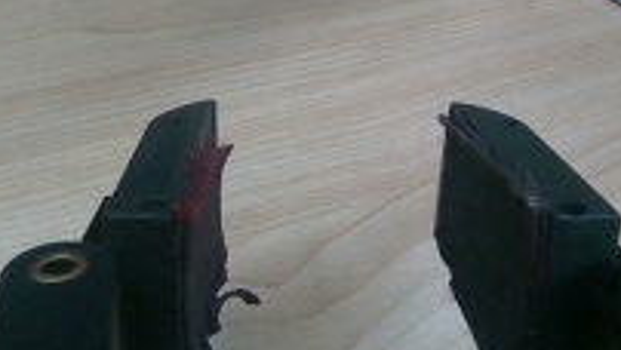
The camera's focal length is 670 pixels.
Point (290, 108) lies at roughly 0.20 meters from the camera.
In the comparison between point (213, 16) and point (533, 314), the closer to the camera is point (533, 314).
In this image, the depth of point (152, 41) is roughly 0.22 meters.
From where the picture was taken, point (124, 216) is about 0.07 meters away.
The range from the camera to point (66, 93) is 0.20 meters.
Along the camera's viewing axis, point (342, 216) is 0.18 meters out.
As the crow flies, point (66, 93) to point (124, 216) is 0.14 meters.
